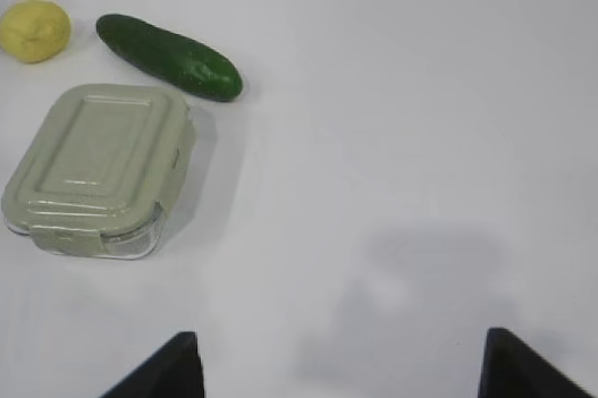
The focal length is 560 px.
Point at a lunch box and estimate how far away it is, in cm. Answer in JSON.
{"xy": [100, 169], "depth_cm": 38.2}
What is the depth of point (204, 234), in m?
0.429
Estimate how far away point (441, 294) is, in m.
0.403
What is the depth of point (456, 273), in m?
0.414
